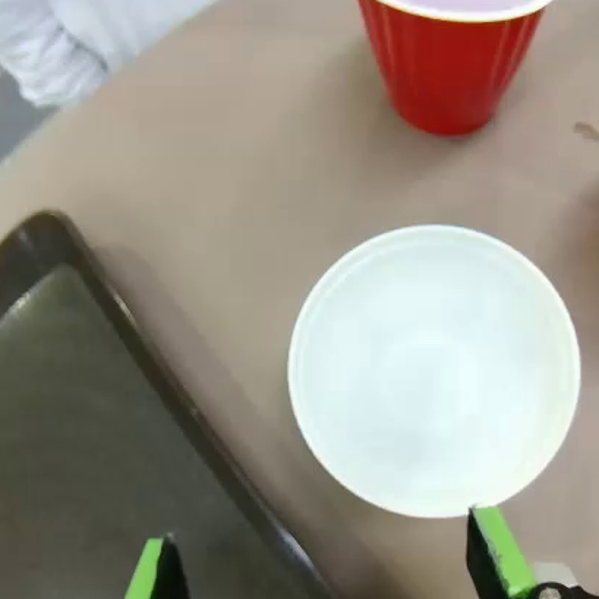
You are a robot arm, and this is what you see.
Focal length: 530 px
Would you say the bowl is wider than 0.2 meters? (Y/N)
N.
What depth does the camera see the bowl at? Measure in m. Just the number.
0.219
